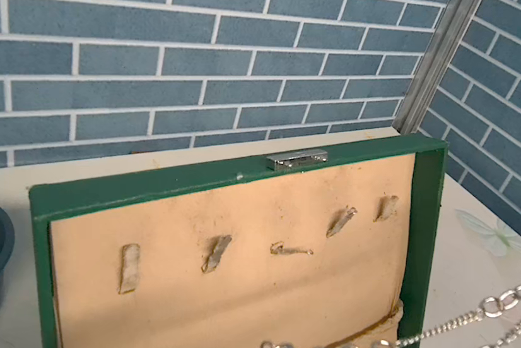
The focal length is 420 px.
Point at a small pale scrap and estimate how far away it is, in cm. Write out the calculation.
Pixel: (127, 286)
Edges: (128, 292), (131, 244)
Size in pixels = sqrt((131 - 128)^2 + (292 - 244)^2) = 48 px
Physical size: about 1.9 cm
Distance = focal length * physical size / size in pixels = 420 * 1.9 / 48 = 16.6 cm
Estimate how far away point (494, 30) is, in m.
0.652
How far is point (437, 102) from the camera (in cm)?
74.3
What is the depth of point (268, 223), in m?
0.209
